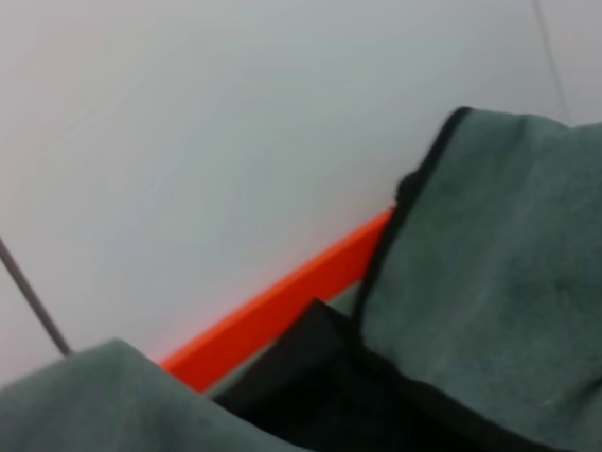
(1) From the point at (x=76, y=162), how far is the point at (x=599, y=169), in meters?
Solution: 0.226 m
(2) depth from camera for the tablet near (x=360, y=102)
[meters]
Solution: Not in this picture
(3) How far would I have to move to get from the orange strip near (x=289, y=301) to the point at (x=397, y=288) in a straight line, in meters?
Solution: 0.060 m
(4) Does the towel near (x=511, y=290) lie beyond 0.13 m of the camera?
Solution: Yes
(5) distance from camera to the point at (x=371, y=244), in meters?
Solution: 0.374 m
